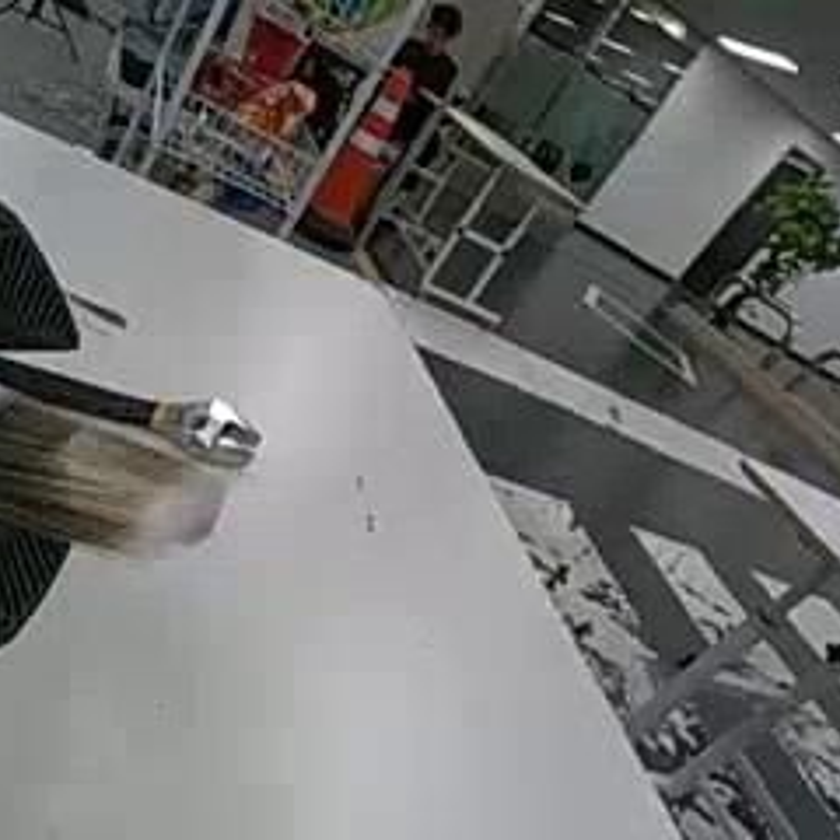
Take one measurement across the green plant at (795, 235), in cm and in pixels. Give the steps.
Physical span: about 75.4 cm
Edges: (777, 189), (810, 274)
Span in pixels = sqrt((810 - 777)^2 + (274 - 189)^2) = 91 px
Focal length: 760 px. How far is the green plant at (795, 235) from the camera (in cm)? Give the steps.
Depth = focal length * physical span / span in pixels = 760 * 75.4 / 91 = 629.7 cm
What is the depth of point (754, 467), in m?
1.145
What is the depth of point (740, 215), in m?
6.291
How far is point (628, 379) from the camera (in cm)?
453.4
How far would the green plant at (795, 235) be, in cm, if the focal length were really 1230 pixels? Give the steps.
Depth = focal length * physical span / span in pixels = 1230 * 75.4 / 91 = 1019.1 cm
